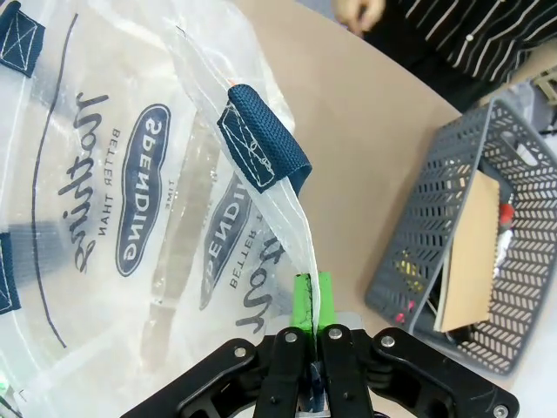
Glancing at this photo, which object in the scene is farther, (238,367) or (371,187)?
(371,187)

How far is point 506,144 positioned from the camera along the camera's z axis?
0.33 meters

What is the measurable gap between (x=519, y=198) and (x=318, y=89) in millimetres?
338

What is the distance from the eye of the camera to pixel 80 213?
12.68 inches

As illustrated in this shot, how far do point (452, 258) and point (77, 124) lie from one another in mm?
464

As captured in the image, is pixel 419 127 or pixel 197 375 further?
pixel 419 127

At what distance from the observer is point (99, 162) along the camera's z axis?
325mm

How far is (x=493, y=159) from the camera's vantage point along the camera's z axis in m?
0.37

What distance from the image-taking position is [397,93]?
387mm

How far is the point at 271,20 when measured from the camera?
14.93 inches

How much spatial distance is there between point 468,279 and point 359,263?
0.14 metres

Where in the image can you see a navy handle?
(262, 140)

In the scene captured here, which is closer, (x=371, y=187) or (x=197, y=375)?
(x=197, y=375)

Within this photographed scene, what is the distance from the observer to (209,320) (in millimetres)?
328

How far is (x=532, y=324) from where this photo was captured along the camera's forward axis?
0.28 m

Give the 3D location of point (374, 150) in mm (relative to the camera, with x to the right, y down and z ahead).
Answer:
(127, -86, 381)

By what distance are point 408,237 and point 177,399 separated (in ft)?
1.04

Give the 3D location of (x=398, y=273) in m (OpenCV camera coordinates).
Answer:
(0.134, 0.059, 0.321)
